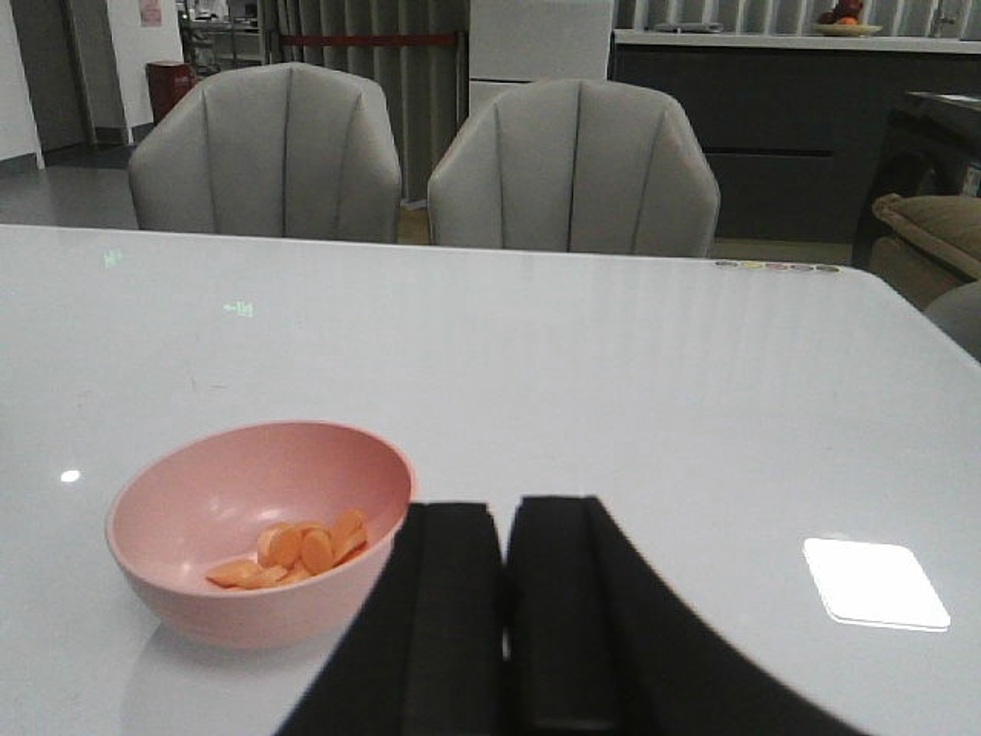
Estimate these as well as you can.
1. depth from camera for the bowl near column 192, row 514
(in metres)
0.386 metres, roughly.
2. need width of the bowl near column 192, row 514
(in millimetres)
It's about 132 millimetres across.
